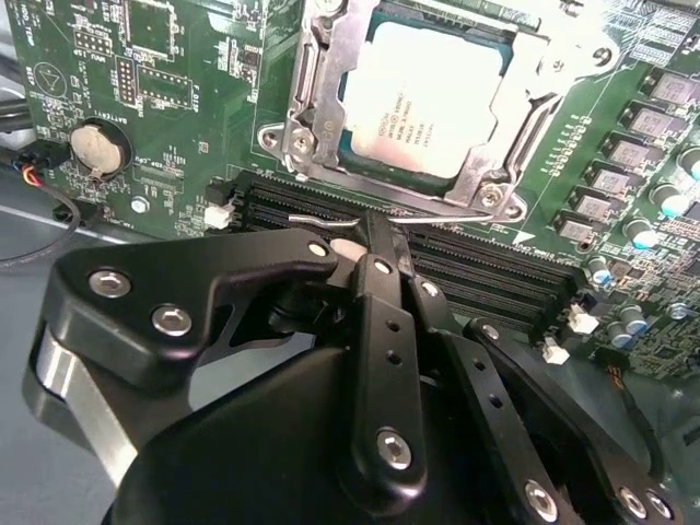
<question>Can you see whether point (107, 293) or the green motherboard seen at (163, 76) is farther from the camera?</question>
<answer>the green motherboard seen at (163, 76)</answer>
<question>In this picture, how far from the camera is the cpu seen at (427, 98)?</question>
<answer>13.7cm</answer>
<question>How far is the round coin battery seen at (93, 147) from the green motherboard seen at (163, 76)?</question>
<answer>4.3cm</answer>
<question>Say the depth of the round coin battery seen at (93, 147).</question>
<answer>16.8cm</answer>
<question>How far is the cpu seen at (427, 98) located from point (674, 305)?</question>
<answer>13.7cm</answer>
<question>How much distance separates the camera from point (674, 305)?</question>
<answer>17.8cm</answer>
